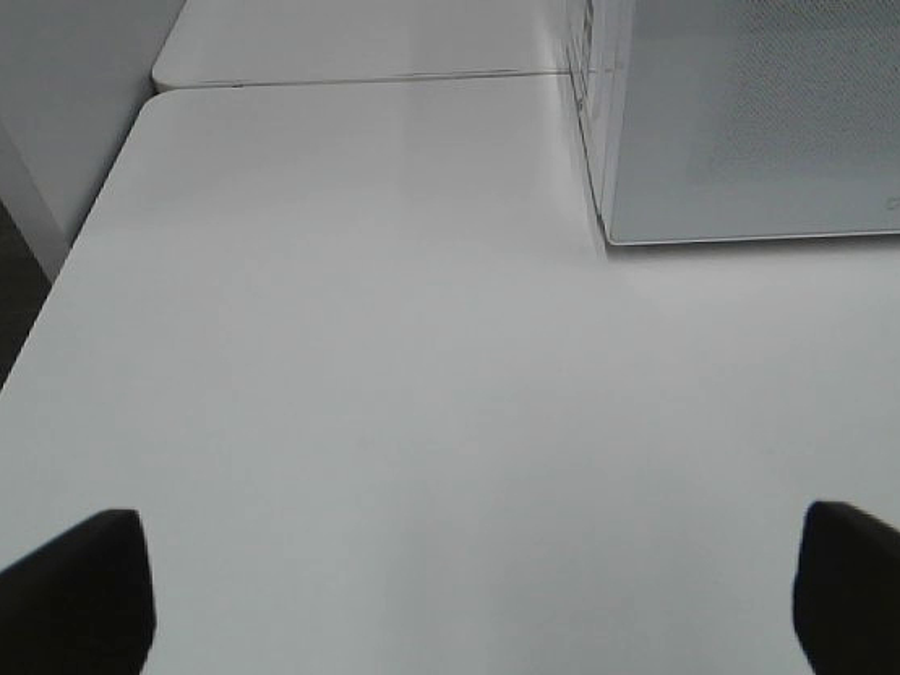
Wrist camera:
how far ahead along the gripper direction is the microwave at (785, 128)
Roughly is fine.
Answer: 35 centimeters.
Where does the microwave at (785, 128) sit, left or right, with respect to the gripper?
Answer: Right.
